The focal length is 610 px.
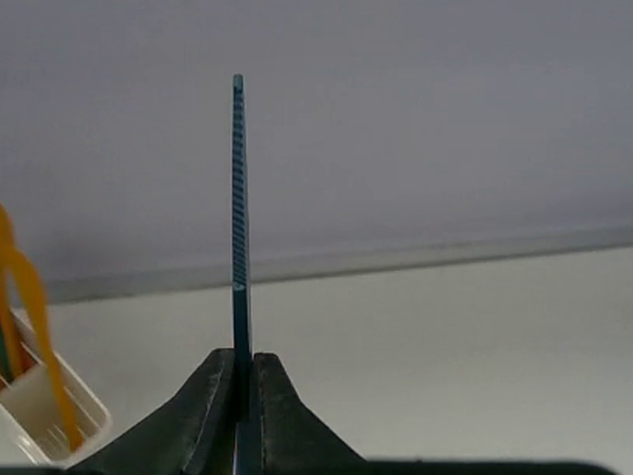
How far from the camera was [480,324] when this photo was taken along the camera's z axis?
0.575 m

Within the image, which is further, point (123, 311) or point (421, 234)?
point (421, 234)

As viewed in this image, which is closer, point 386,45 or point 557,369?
point 386,45

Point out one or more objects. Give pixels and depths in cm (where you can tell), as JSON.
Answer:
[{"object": "white containers", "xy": [34, 407], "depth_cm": 36.5}, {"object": "blue serrated knife", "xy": [239, 194]}]

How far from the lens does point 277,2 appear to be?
0.400 meters

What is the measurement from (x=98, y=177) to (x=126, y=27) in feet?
0.442

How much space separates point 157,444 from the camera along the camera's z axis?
83 millimetres

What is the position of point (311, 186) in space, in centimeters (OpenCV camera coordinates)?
(-0.5, -4.3, 53.4)

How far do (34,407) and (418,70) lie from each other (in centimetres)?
35.6

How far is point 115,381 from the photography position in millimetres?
501

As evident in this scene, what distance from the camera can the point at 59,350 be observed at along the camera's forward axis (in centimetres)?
51.4

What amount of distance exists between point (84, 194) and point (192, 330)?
152 mm

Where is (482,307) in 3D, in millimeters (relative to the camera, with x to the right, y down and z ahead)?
(157, 67, 587)

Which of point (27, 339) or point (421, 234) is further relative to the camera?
point (421, 234)

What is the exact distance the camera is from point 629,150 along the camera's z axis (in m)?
0.579

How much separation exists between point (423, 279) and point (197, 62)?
0.999 feet

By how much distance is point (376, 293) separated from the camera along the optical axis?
586 mm

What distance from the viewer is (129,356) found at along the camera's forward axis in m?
0.518
